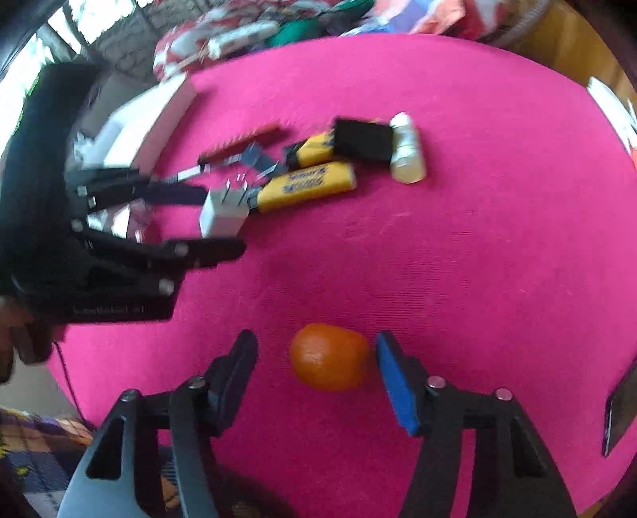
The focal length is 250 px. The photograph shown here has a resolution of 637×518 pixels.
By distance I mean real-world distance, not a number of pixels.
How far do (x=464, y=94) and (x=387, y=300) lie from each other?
8.39 inches

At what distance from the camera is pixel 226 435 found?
13.9 cm

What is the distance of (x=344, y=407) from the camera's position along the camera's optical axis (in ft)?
0.419

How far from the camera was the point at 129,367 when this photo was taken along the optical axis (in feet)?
0.577

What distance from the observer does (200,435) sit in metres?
0.053

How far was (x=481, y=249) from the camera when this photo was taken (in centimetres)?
12.9

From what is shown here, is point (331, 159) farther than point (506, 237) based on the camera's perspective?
Yes

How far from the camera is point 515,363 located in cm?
10.6

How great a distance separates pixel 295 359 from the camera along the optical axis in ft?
0.374

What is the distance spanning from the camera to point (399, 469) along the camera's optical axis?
107 millimetres

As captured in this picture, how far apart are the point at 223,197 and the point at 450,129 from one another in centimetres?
18.4

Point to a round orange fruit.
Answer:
(329,357)

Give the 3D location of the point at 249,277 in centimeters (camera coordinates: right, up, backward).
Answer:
(-4.5, -0.6, -16.4)

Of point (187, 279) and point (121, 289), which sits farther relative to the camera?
point (187, 279)

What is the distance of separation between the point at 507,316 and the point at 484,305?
19 mm

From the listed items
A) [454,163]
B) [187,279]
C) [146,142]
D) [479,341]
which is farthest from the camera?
[146,142]

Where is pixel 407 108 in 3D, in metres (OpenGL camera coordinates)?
(0.079, 0.138, -0.169)

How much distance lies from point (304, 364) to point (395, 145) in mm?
142
